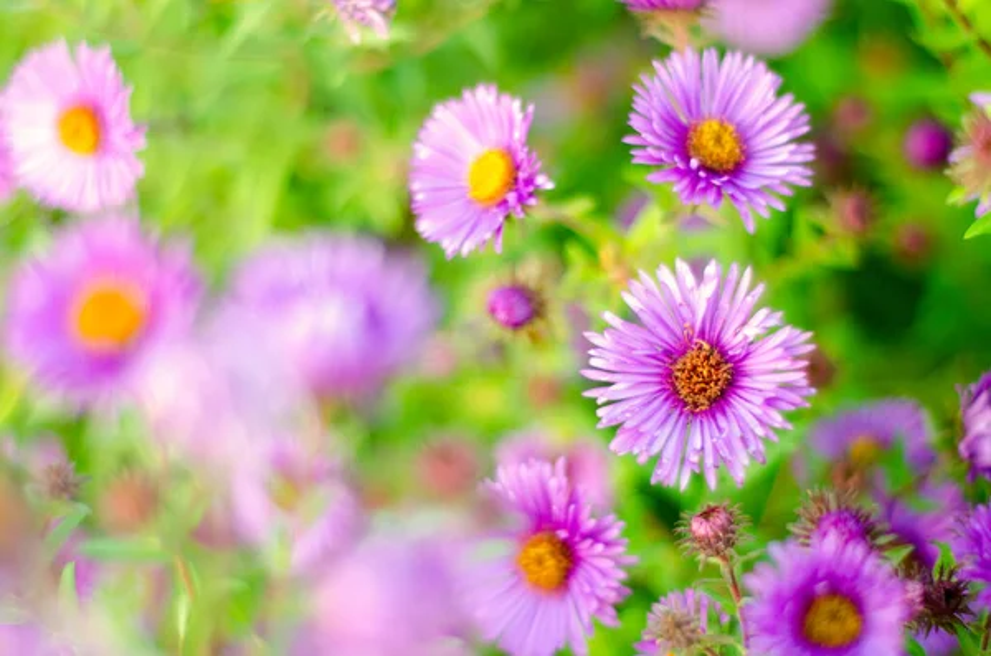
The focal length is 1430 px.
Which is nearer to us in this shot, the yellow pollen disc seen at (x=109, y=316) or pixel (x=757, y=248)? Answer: the yellow pollen disc seen at (x=109, y=316)
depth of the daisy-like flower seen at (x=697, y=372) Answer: around 23.9 cm
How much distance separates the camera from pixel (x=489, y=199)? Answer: around 25.5 cm
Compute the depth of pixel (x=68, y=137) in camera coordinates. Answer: around 29.4 cm
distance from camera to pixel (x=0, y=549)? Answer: around 19.3 cm
